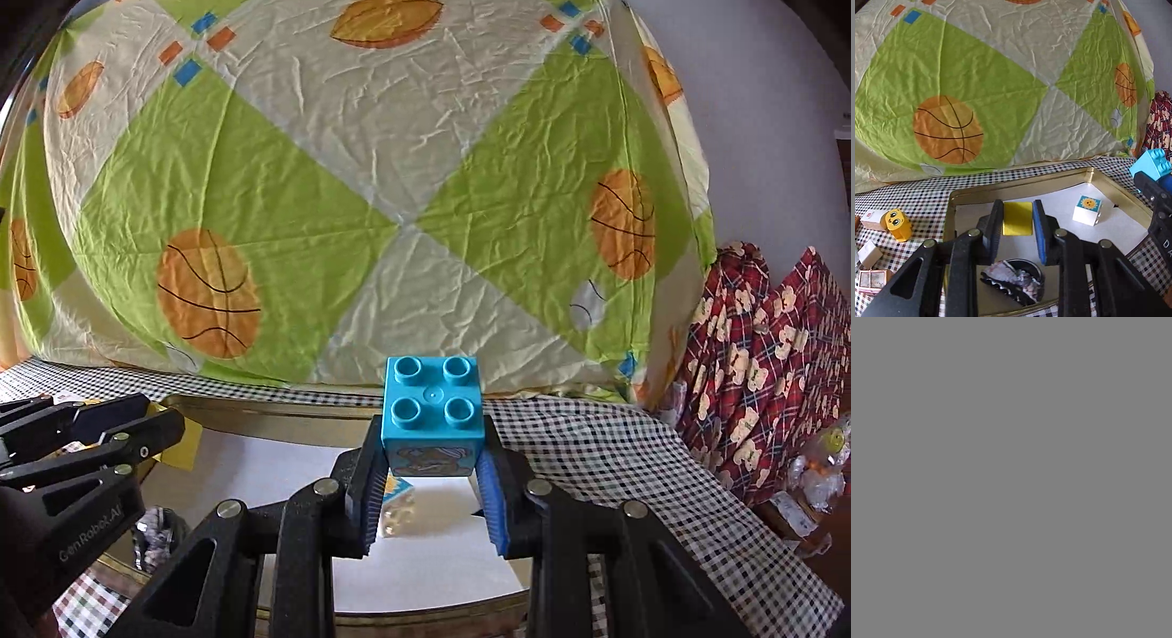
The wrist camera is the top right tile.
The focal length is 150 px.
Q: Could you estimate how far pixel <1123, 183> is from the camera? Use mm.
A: Estimated at 306 mm.
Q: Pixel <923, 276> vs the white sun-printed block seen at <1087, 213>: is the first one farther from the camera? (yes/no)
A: No
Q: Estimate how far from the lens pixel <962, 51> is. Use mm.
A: 238 mm or so.
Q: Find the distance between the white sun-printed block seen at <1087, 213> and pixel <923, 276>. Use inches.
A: About 8.7 in, straight-line.
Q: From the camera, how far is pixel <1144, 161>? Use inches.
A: 4.3 in, roughly.
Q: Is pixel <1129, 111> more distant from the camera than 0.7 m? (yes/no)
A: No
